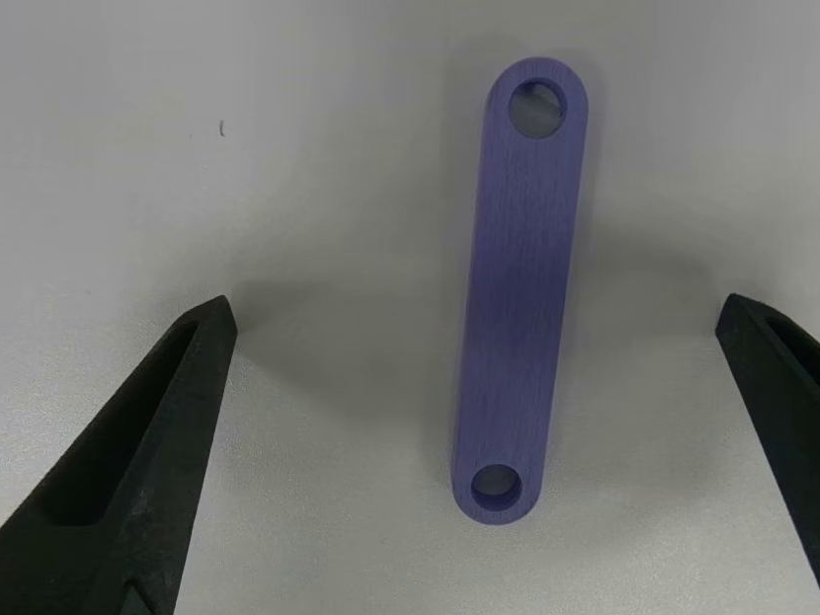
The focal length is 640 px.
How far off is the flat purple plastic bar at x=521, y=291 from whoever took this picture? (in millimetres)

118

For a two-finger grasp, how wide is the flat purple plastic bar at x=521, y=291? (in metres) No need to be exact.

0.02

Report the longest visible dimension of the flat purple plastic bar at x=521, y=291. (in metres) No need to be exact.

0.09

